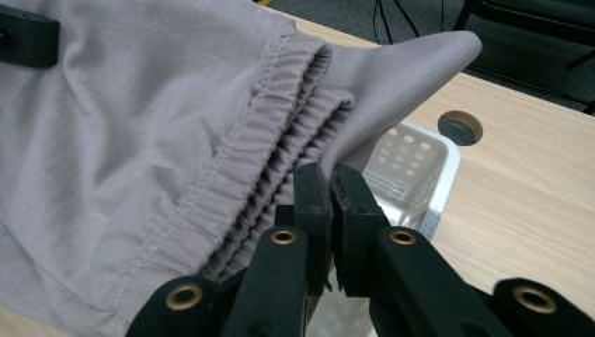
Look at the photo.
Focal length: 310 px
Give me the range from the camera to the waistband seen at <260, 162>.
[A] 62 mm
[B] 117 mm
B
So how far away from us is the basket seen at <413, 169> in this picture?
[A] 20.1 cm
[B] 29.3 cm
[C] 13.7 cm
B
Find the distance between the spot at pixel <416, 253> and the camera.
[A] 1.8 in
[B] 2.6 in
B
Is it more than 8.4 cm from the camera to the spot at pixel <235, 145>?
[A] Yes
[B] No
A
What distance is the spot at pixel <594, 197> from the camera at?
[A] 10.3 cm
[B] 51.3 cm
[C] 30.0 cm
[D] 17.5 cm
C
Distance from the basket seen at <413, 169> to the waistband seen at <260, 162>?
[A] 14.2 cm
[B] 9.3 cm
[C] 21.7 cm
C
